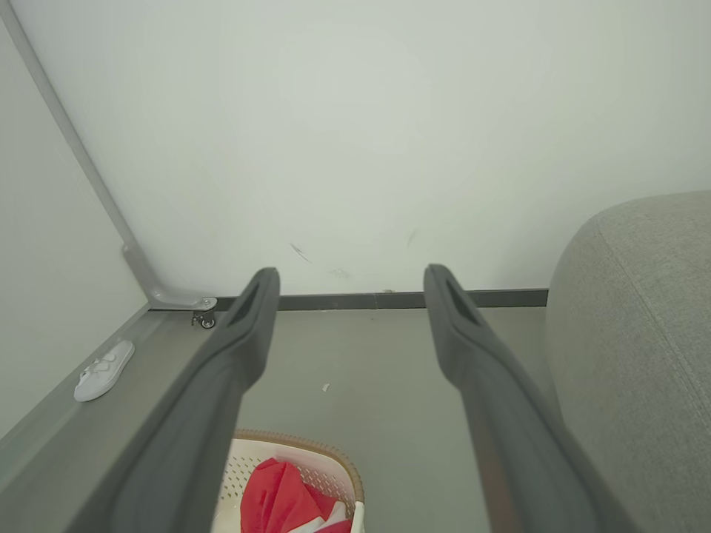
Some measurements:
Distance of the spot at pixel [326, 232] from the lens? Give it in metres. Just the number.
0.764

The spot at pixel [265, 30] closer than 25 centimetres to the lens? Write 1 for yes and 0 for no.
0

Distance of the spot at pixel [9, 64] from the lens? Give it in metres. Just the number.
0.628

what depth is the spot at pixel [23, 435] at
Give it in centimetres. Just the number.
64.2

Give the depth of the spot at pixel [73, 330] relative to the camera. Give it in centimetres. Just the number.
73.3

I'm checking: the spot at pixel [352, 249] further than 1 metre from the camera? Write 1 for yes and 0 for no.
0

